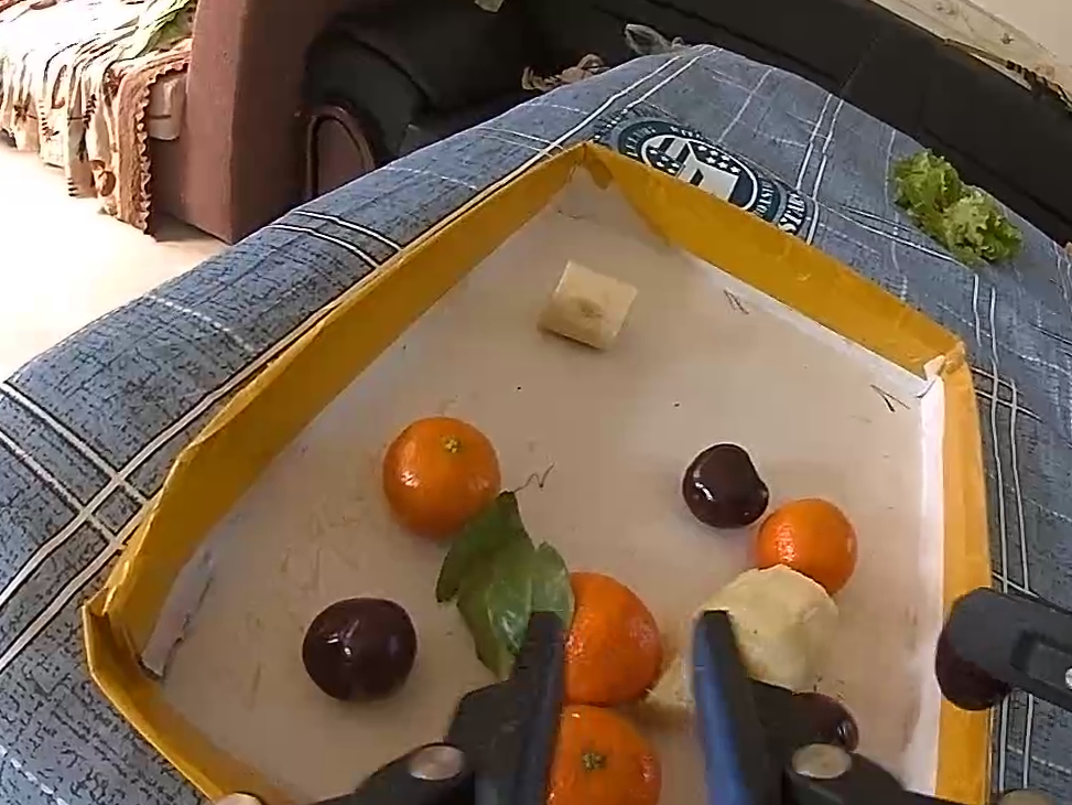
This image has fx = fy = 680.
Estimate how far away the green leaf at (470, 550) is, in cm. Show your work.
Actual size: about 2.9 cm
Edge pixels: (439, 575), (519, 513)
Size in the image = sqrt((519 - 439)^2 + (575 - 513)^2) = 101 px
Depth = focal length * actual size / size in the image = 680 * 2.9 / 101 = 19.5 cm
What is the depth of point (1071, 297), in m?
0.579
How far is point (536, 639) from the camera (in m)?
0.110
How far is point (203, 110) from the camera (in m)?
1.030
